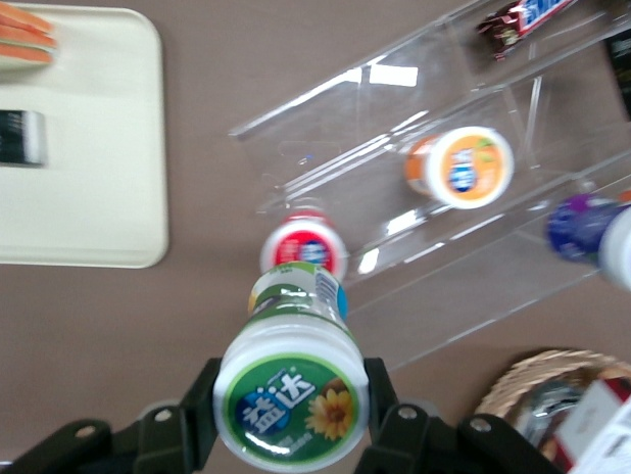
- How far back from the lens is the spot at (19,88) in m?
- 0.417m.
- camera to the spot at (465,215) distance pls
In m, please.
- 0.432m.
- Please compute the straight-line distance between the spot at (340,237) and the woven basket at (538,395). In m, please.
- 0.265m.
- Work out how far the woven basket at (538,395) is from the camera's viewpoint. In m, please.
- 0.400m.
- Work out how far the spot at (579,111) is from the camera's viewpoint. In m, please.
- 0.410m.
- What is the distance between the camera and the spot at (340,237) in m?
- 0.440m.
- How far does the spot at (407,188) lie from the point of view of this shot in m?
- 0.429m.
